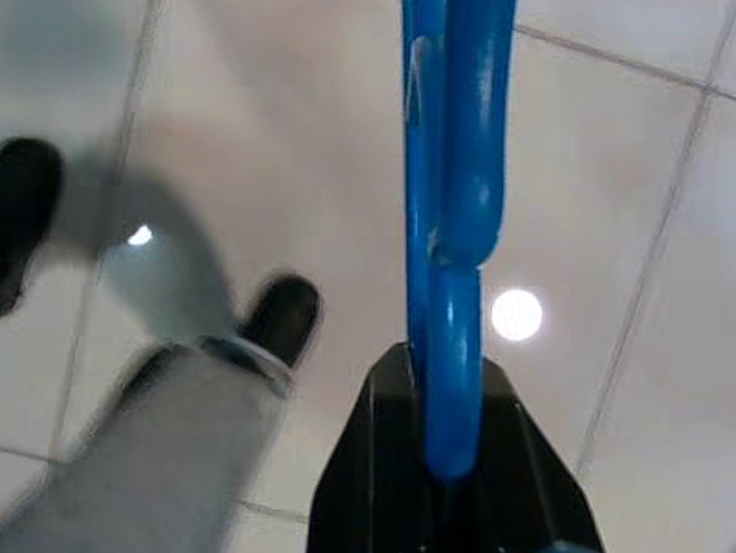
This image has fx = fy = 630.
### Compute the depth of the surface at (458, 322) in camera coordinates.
About 6.5 centimetres.

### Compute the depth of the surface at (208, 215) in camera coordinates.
About 64.7 centimetres.

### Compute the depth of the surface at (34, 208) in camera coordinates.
About 61.9 centimetres.

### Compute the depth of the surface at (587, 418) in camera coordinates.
About 71.1 centimetres.

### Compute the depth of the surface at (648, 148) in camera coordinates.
About 66.7 centimetres.

